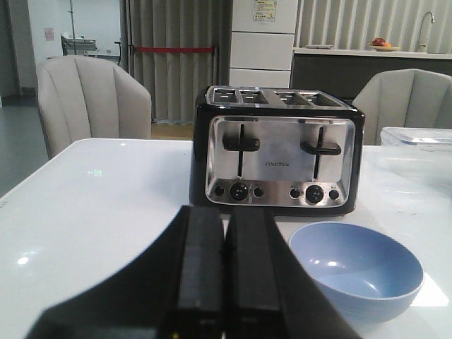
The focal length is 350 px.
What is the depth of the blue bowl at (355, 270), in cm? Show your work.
True span: about 13.1 cm
Opposite edges: (325, 222), (401, 313)
Span in the image = sqrt((401 - 325)^2 + (313 - 222)^2) = 119 px
Depth = focal length * true span / span in the image = 350 * 13.1 / 119 = 38.5 cm
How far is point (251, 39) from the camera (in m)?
3.332
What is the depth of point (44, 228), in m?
0.493
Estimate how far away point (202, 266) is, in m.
0.084
